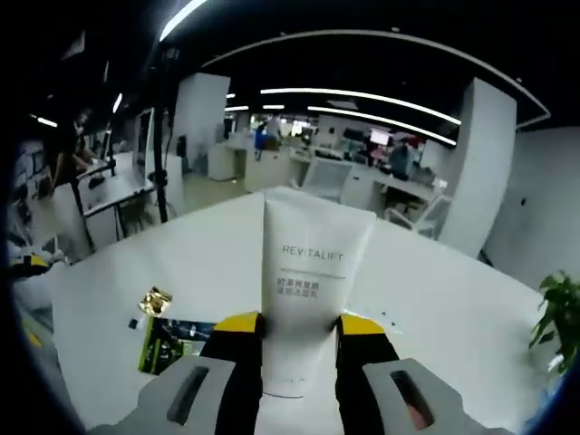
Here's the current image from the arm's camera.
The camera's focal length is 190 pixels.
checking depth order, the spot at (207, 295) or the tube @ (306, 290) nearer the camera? The tube @ (306, 290).
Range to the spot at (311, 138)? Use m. About 5.170 metres.
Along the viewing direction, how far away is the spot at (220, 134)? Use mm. About 3256 millimetres.
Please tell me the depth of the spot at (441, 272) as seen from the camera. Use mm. About 516 millimetres.
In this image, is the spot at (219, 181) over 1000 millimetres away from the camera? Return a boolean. True
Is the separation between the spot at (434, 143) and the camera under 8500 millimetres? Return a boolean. True
